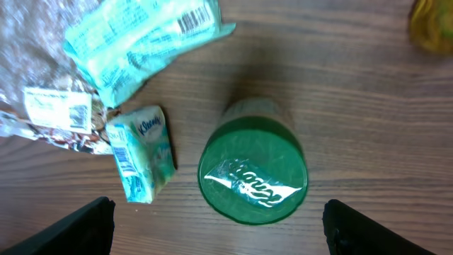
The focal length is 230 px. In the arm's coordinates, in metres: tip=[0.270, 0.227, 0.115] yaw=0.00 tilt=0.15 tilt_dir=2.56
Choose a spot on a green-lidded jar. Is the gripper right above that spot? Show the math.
Green-lidded jar: at (253, 176)
Where the gripper would land: (232, 167)
Gap right in the picture ≈ 0.012 m
Gap up in the picture ≈ -0.004 m
Picture right, in the arm's axes = (cos(yaw), sin(yaw)) = (cos(0.00), sin(0.00)) = (1.000, 0.000)
Picture up, in the arm's axes = (-sin(yaw), cos(yaw)) = (0.000, 1.000)
Move = gap right · picture right + gap up · picture up = 0.012 · (1.000, 0.000) + (-0.004) · (0.000, 1.000) = (0.012, -0.004) m
Target = tip + move = (0.270, 0.227) + (0.012, -0.004) = (0.282, 0.223) m
Distance to move = √(0.012² + (-0.004)²) = 0.013 m
Lined up (within 0.02 m)? 0.013 < 0.02, so yes
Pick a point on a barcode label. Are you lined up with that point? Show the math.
Barcode label: at (197, 18)
Where the gripper would land: (232, 167)
Gap right in the picture ≈ -0.035 m
Gap up in the picture ≈ 0.083 m
Picture right, in the arm's axes = (cos(yaw), sin(yaw)) = (cos(0.00), sin(0.00)) = (1.000, 0.000)
Picture up, in the arm's axes = (-sin(yaw), cos(yaw)) = (0.000, 1.000)
Move = gap right · picture right + gap up · picture up = -0.035 · (1.000, 0.000) + 0.083 · (0.000, 1.000) = (-0.035, 0.083) m
Target = tip + move = (0.270, 0.227) + (-0.035, 0.083) = (0.235, 0.310) m
Distance to move = √((-0.035)² + 0.083²) = 0.090 m
Lined up (within 0.02 m)? 0.090 ≥ 0.02, so no
